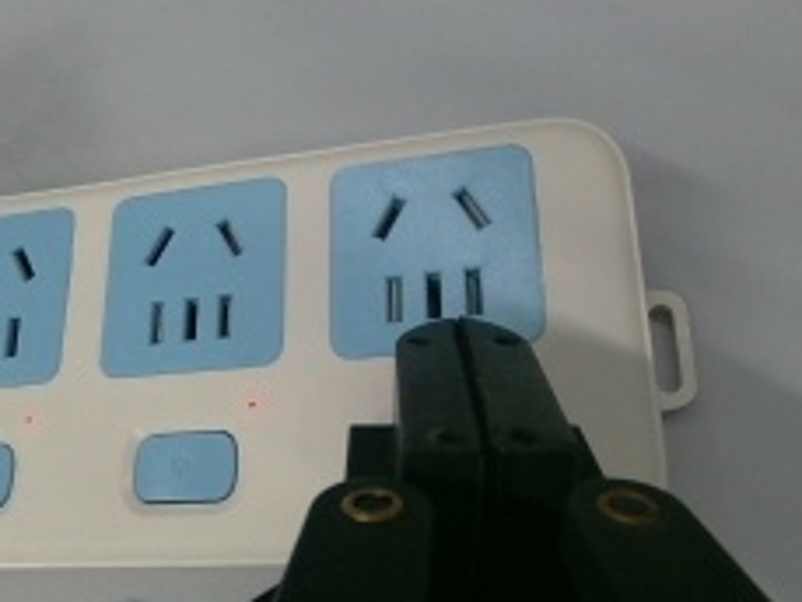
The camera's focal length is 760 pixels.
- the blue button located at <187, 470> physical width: 1 cm
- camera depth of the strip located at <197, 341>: 13 cm
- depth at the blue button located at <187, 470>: 12 cm
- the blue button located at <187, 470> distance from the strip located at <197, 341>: 2 cm
